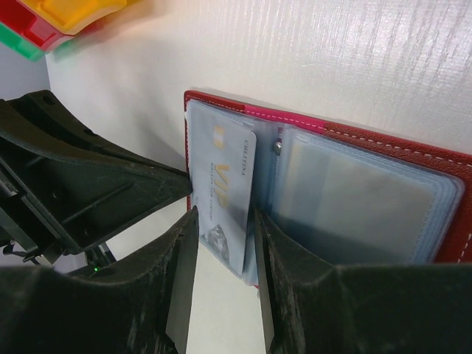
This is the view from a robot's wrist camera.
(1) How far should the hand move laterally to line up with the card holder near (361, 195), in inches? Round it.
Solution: Right by 2 in.
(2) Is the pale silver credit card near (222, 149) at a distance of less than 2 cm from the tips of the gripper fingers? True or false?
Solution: False.
